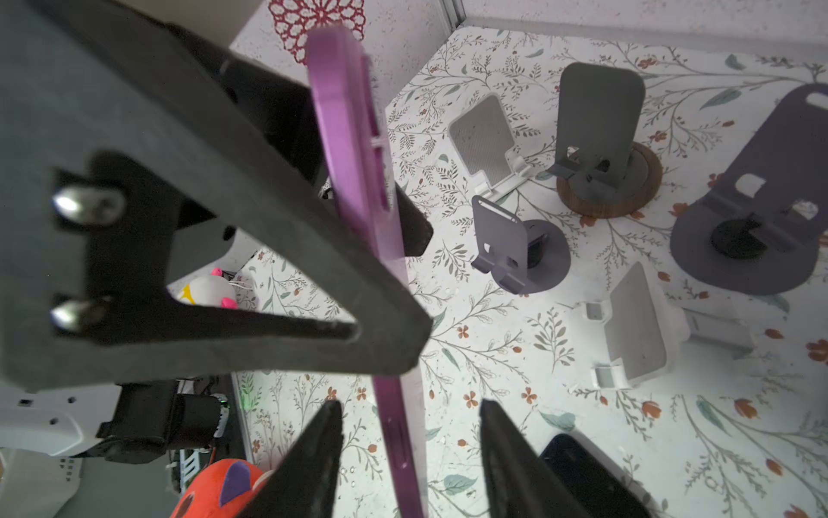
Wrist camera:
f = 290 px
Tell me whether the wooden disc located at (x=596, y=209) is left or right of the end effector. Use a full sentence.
In this image, the wooden disc located at (x=596, y=209) sits on the gripper's right.
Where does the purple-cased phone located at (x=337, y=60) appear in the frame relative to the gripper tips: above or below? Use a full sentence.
In the frame, the purple-cased phone located at (x=337, y=60) is above the gripper tips.
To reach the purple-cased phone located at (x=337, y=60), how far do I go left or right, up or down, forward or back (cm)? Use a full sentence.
In the end effector's own frame, reaching the purple-cased phone located at (x=337, y=60) takes a move of 1 cm left, 9 cm up and 0 cm back.
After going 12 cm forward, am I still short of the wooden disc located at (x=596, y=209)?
yes
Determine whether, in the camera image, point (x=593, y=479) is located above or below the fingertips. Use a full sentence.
In the camera image, point (x=593, y=479) is below the fingertips.
